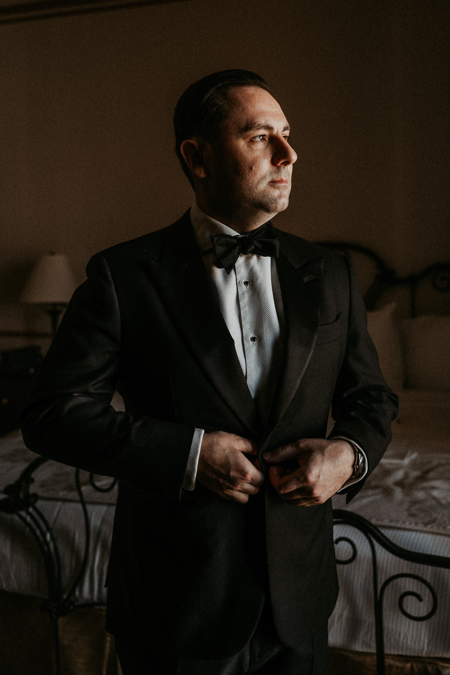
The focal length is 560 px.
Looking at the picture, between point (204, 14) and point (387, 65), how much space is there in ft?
4.31

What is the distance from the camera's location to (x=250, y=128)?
1.06 metres

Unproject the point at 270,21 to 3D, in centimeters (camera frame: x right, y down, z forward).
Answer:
(31, -211, 372)

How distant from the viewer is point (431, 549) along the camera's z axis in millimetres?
1658

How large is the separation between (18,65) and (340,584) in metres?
4.29

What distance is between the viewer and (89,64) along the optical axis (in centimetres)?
411

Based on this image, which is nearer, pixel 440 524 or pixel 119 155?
pixel 440 524

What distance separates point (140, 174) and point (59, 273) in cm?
93

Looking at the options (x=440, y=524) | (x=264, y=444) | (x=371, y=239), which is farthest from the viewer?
(x=371, y=239)

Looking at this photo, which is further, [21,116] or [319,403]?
[21,116]

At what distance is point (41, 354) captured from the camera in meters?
4.31

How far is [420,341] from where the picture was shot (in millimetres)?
3318

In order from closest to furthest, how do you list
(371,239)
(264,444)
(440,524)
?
(264,444), (440,524), (371,239)

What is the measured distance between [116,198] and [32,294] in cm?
95

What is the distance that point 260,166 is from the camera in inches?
41.4

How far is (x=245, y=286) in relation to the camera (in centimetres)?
109

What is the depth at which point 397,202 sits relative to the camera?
143 inches

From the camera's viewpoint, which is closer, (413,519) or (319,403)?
(319,403)

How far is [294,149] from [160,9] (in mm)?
1372

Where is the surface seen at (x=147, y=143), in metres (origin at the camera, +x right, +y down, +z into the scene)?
(-0.56, -1.41, 4.05)

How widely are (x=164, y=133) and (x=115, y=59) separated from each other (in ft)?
2.17

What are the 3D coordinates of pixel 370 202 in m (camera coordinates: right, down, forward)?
(0.96, -0.89, 3.68)

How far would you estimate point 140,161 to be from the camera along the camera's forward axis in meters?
4.08
